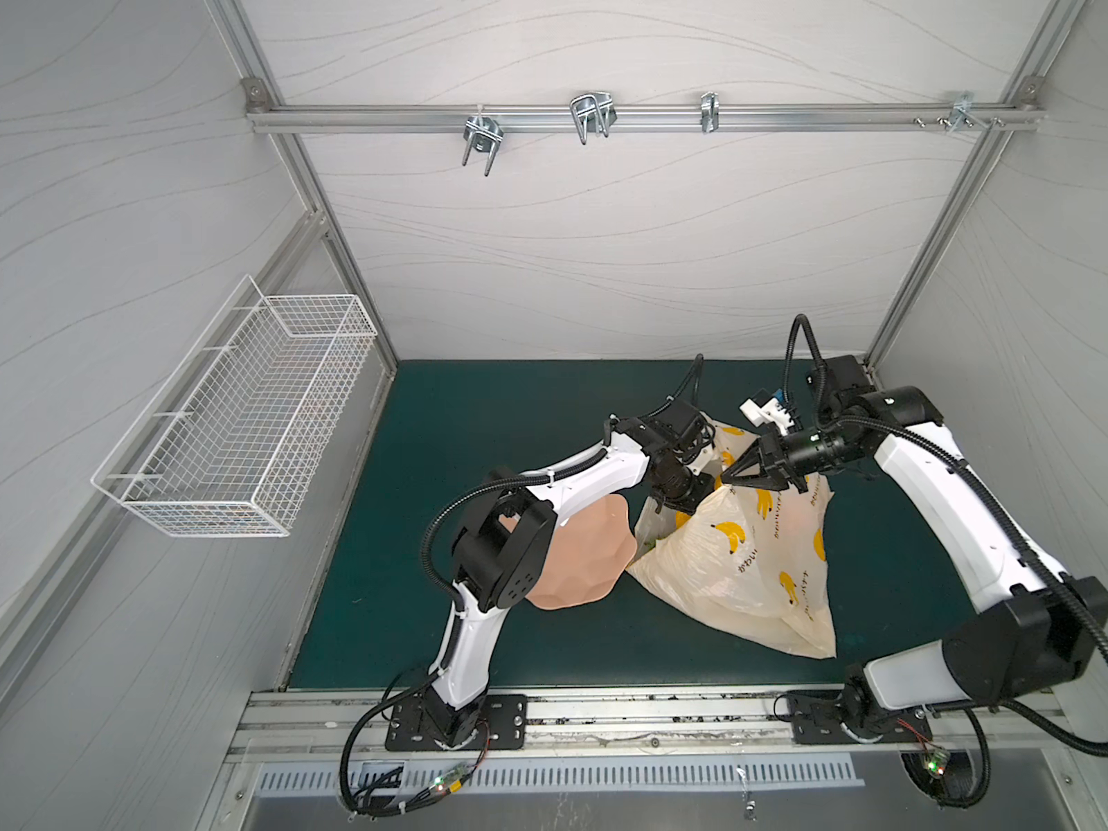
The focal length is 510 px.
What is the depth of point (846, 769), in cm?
71.9
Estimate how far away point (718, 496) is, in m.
0.71
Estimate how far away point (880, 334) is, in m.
1.22
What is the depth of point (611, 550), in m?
0.90
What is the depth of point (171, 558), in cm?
63.6
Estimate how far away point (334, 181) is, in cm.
92.9
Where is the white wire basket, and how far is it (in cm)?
(237, 434), 70.4 cm
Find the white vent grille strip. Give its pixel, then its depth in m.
(420, 775), 0.711 m
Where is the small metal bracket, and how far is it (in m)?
(710, 115), 0.802 m
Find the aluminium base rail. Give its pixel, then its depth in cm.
(275, 726), 76.1 cm
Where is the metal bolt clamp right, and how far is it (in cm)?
(962, 113), 78.7 cm
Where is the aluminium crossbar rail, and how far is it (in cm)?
(262, 118), 79.3 cm
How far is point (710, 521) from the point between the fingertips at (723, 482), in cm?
5.9
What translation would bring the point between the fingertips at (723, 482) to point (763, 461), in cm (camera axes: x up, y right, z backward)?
3.8, 3.5, 7.5
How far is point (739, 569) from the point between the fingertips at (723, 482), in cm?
12.4
